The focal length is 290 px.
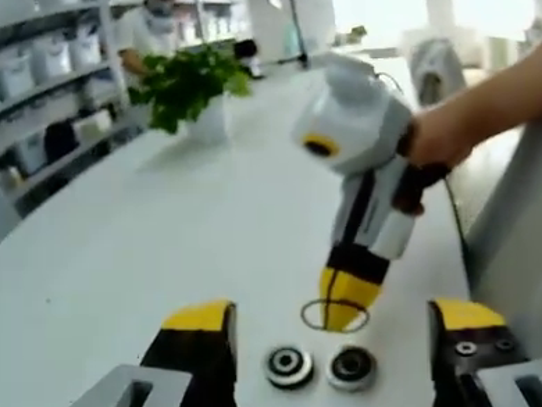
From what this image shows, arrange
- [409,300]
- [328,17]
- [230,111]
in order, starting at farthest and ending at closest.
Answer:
[328,17], [230,111], [409,300]

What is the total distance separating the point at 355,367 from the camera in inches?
7.84

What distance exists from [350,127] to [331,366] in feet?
0.601

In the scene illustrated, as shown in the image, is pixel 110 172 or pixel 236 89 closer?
pixel 236 89

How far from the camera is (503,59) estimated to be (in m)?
3.041

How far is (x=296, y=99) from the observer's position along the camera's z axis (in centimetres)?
108.1

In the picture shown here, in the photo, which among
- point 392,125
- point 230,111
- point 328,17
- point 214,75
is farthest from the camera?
point 328,17

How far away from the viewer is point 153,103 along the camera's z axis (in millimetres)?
758

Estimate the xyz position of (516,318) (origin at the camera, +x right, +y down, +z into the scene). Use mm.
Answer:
(212, 117, 185)

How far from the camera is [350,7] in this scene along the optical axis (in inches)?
160.45

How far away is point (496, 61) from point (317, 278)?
489.3 centimetres

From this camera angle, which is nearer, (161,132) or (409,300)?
(409,300)

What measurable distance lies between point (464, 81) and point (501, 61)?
3982mm

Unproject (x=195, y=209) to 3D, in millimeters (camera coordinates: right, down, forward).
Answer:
(-139, 12, 532)

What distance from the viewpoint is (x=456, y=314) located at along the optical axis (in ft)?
0.279

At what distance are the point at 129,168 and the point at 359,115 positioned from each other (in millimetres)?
847

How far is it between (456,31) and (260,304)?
208.44 inches

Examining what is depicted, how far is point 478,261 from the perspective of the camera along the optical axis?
264 millimetres

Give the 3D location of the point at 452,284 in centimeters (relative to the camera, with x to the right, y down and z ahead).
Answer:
(17.7, 8.8, 25.0)

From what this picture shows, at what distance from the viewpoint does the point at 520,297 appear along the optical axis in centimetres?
18.9

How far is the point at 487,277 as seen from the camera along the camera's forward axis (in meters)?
0.246

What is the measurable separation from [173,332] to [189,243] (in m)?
0.361

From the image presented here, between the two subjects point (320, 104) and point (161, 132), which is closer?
point (320, 104)
